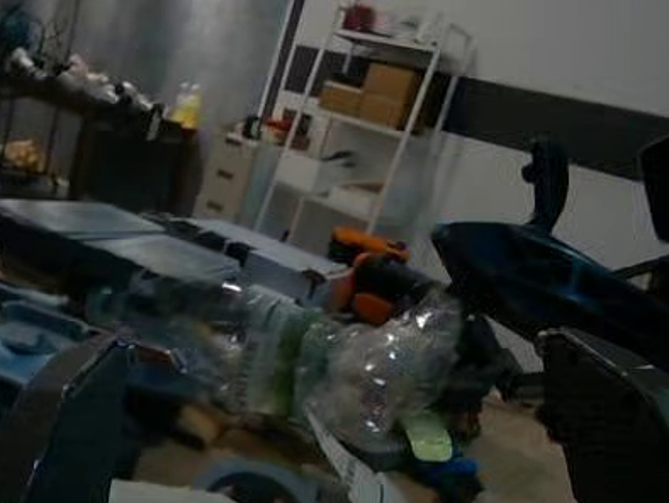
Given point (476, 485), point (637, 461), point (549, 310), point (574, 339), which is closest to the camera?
point (637, 461)

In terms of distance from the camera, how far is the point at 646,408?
3.29 inches

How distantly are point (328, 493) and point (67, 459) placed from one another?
31.4 centimetres

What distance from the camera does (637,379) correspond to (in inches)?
3.49

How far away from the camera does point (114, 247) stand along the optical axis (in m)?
0.530

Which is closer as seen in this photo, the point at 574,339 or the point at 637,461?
the point at 637,461

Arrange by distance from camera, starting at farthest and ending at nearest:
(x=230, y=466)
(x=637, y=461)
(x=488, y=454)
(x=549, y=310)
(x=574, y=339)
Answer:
(x=488, y=454) → (x=230, y=466) → (x=549, y=310) → (x=574, y=339) → (x=637, y=461)

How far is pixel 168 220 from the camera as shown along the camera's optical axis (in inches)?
29.22

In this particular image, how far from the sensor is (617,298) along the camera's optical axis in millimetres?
222

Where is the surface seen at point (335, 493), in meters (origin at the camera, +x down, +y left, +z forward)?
(0.130, -0.001, 0.371)

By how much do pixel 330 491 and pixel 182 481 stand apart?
0.080 metres

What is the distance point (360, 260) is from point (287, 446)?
29.1 centimetres

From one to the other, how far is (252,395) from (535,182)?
225mm

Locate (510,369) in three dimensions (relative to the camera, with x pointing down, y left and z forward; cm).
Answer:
(8.5, -12.7, 51.0)

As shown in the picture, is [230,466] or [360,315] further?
[360,315]

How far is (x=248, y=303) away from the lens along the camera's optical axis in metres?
0.436

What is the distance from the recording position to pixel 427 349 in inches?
17.33

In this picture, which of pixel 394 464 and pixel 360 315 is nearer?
pixel 394 464

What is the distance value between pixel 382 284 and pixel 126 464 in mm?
389

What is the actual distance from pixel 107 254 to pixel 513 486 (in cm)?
31.2

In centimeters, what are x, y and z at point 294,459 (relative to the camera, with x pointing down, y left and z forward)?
(12.4, 2.4, 41.2)

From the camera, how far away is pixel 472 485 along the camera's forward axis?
42.4 cm

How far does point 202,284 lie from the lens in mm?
454
